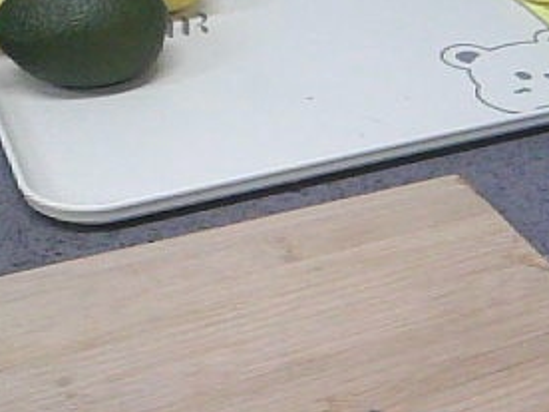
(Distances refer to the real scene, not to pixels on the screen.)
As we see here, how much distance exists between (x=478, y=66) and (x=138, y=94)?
19.8 centimetres

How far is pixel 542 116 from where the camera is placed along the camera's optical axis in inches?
20.09

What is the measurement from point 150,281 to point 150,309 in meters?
0.02

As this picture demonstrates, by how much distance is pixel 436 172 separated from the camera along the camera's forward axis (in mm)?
487

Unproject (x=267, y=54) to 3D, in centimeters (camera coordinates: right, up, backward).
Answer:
(-0.4, 9.0, -59.1)

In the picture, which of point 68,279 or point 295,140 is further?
point 295,140

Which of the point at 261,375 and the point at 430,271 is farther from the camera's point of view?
the point at 430,271

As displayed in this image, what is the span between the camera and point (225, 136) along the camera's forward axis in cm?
51.1

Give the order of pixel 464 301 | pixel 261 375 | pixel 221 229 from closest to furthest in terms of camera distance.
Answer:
1. pixel 261 375
2. pixel 464 301
3. pixel 221 229

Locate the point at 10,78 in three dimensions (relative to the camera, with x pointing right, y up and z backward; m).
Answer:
(-0.142, 0.069, -0.564)

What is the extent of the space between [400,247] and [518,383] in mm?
89

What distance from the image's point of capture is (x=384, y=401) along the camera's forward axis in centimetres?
33.3

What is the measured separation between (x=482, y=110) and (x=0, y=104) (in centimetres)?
25.6

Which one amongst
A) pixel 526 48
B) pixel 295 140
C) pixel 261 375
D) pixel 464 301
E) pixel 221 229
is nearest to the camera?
pixel 261 375

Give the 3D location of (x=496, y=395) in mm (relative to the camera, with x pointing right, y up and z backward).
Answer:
(78, -66, -334)

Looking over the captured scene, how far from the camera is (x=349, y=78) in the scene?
1.850 feet

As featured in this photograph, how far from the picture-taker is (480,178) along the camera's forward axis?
48.1cm

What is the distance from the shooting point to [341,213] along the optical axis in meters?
0.43

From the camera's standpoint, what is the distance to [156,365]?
1.154 ft

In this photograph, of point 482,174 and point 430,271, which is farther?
point 482,174

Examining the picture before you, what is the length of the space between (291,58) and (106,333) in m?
0.27

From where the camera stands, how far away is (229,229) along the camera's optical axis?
41.9 cm

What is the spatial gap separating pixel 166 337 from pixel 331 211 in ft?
0.34
